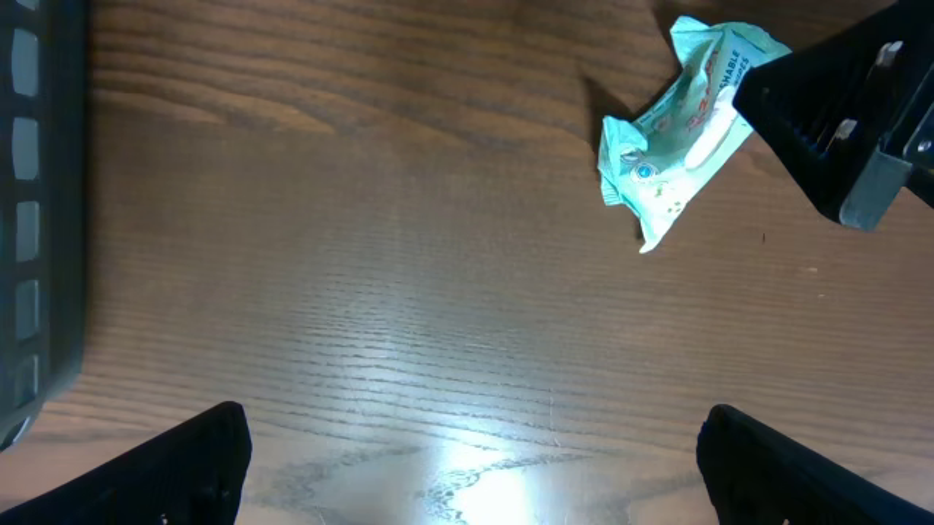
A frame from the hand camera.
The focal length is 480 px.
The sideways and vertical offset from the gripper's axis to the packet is 4 in to the right and 1 in up.
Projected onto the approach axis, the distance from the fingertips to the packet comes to 7 in.
